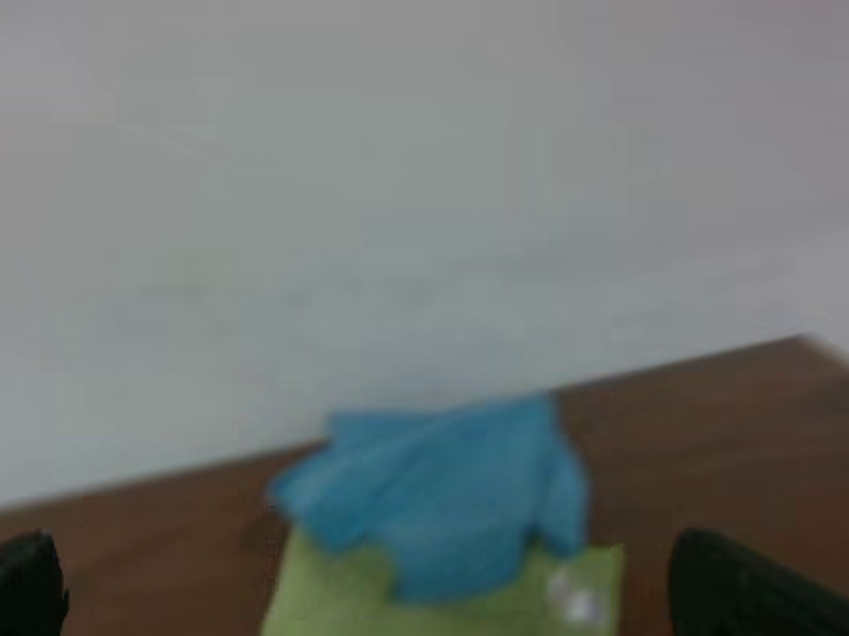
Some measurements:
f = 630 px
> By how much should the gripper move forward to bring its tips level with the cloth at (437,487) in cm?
26.7 cm.
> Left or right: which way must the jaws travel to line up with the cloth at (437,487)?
Right.
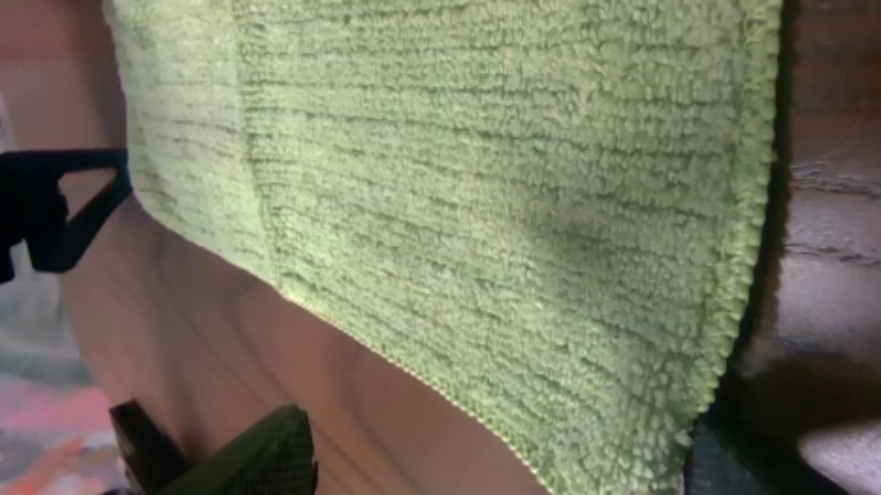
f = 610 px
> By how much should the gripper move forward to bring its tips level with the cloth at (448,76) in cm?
4.3 cm.
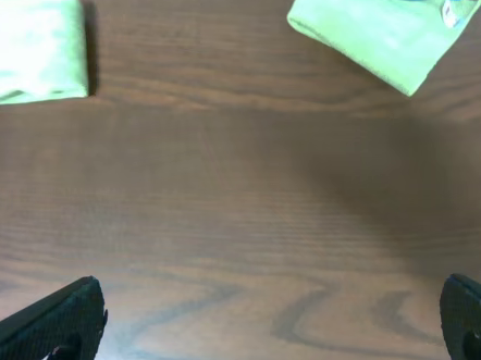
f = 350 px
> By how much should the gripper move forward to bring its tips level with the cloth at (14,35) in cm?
30.4 cm.
